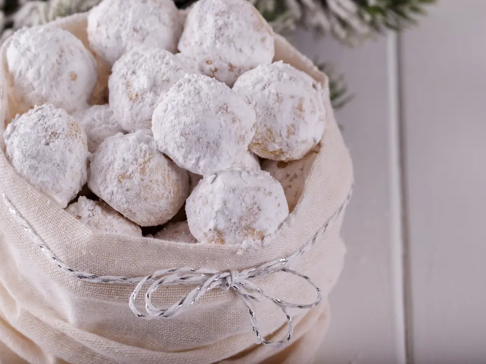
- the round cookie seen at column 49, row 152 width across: 3cm
